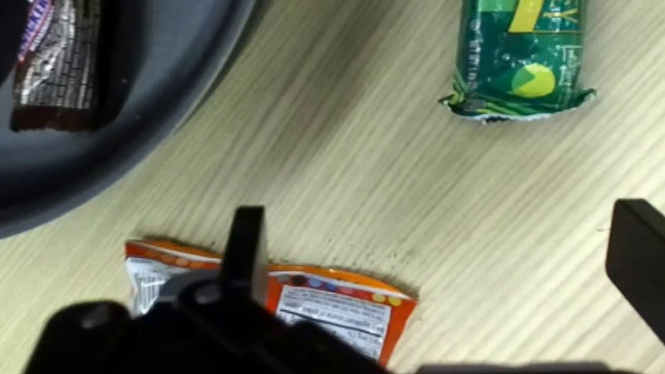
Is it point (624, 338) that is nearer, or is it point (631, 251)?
point (631, 251)

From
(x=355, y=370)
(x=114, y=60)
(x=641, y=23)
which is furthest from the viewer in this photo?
(x=114, y=60)

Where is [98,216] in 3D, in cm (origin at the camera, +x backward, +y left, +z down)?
(-27.4, 10.1, 1.3)

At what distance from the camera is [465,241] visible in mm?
252

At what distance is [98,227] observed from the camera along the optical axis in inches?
10.82

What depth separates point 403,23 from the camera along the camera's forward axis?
0.800ft

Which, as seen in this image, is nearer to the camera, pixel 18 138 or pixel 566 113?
pixel 566 113

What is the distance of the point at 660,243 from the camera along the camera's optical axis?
138 mm

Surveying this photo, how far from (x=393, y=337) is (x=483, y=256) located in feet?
0.16

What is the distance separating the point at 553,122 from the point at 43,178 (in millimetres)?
206

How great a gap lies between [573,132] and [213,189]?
0.14 m

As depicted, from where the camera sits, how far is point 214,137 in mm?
261

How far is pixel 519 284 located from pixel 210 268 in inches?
4.84

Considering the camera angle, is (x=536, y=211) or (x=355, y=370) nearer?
(x=355, y=370)

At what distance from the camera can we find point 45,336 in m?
0.10

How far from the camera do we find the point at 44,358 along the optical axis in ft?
0.32

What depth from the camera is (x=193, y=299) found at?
0.11 m

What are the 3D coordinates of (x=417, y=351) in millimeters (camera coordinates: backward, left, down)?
(-261, -34, 66)

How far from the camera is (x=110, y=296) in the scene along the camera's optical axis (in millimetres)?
278

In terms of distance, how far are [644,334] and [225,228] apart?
0.17 m

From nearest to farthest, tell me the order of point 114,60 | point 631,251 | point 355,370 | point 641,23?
point 355,370 < point 631,251 < point 641,23 < point 114,60

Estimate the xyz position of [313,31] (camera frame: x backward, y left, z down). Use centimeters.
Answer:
(-24.9, 0.8, -6.1)
